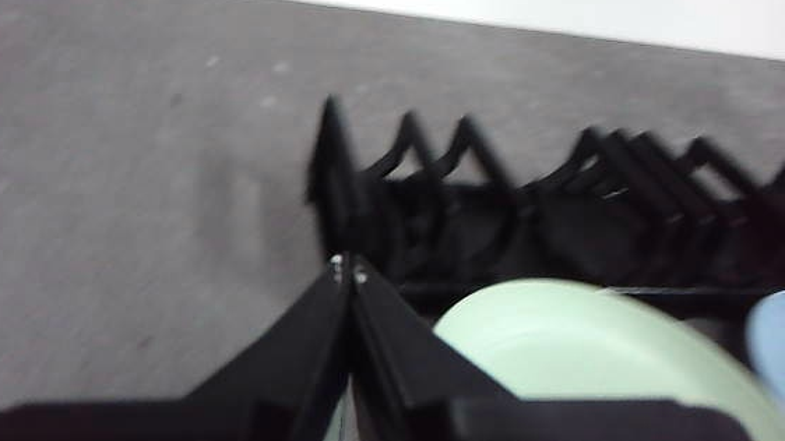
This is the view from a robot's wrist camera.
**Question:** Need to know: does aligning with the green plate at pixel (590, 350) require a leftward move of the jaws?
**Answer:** no

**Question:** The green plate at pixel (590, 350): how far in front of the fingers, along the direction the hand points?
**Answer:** About 18.8 cm, forward only.

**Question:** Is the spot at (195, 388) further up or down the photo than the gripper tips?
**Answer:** In the photo, the spot at (195, 388) appears further down.

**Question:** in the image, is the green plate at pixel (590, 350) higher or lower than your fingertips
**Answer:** In the image, the green plate at pixel (590, 350) appears lower than the fingertips.

